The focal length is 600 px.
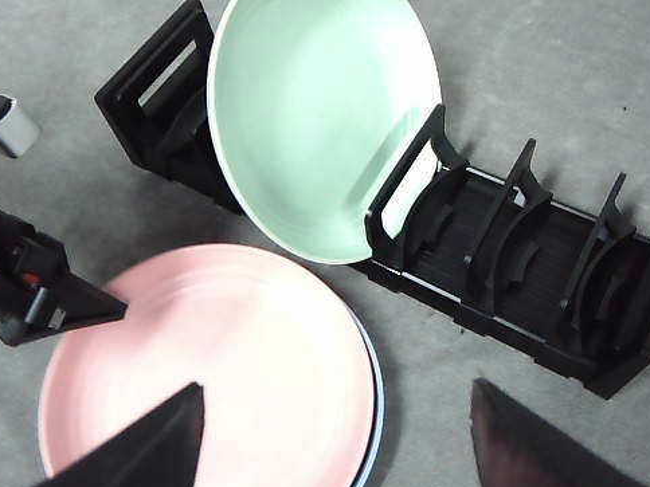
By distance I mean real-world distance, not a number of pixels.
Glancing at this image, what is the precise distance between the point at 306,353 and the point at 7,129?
22.0cm

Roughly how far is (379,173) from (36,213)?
0.277 meters

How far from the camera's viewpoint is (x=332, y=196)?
427 millimetres

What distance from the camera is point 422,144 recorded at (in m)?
0.416

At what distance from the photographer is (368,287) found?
437mm

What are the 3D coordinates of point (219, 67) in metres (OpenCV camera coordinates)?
(-0.059, -0.098, 0.341)

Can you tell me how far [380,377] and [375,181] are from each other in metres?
0.147

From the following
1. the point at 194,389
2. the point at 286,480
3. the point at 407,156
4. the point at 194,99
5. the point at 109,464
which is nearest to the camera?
the point at 109,464

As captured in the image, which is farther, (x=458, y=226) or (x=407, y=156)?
(x=458, y=226)

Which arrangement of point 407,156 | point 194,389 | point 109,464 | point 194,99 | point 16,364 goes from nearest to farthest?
1. point 109,464
2. point 194,389
3. point 407,156
4. point 16,364
5. point 194,99

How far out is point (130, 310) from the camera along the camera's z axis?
41.5 centimetres

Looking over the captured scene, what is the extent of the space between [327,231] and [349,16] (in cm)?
14.8

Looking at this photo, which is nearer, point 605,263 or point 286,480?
point 286,480

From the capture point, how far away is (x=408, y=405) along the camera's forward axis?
15.50 inches

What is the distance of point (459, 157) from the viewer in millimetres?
456

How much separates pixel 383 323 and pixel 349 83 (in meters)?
0.172

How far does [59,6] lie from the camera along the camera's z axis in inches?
24.22

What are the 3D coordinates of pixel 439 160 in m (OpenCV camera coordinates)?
(0.085, -0.062, 0.449)

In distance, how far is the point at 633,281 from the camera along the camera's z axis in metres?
0.396

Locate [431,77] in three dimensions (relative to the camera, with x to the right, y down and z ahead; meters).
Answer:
(0.079, -0.122, 0.447)

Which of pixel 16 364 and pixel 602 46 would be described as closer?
pixel 16 364

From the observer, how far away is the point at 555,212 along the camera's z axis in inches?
17.24

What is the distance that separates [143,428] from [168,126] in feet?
1.359
